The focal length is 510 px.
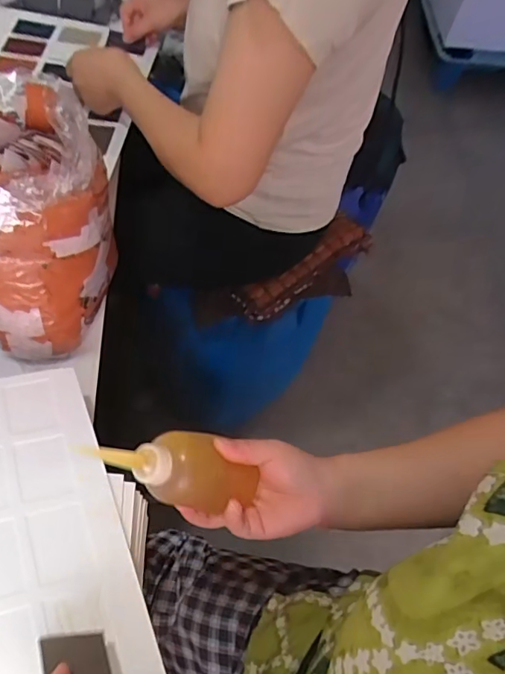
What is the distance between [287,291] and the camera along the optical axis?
38.43 inches

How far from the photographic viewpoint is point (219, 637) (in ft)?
1.581

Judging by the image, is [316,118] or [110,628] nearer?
[110,628]

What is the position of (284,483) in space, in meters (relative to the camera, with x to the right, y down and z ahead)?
(0.024, 0.130, 0.424)

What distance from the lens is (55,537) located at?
0.396 metres

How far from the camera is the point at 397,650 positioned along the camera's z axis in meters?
0.236

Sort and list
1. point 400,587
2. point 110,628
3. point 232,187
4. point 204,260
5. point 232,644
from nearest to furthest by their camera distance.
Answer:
point 400,587 → point 110,628 → point 232,644 → point 232,187 → point 204,260

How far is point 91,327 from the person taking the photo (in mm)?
652

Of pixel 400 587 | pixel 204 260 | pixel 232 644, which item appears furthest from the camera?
pixel 204 260

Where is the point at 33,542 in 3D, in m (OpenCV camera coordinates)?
(-0.189, 0.179, 0.389)

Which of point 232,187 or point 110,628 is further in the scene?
point 232,187

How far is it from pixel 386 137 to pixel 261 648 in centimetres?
115.0

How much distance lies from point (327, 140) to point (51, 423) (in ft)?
1.821

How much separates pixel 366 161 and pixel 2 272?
979mm

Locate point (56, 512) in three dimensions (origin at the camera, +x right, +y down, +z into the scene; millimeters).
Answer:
(-177, 161, 413)

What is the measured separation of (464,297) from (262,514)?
1.717 metres

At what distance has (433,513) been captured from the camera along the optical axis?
43.0cm

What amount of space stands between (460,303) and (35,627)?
1849 mm

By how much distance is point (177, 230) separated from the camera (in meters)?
0.958

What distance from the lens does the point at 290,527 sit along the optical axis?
1.380 feet

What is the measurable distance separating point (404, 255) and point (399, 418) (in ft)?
2.485

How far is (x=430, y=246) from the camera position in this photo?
2.175 meters
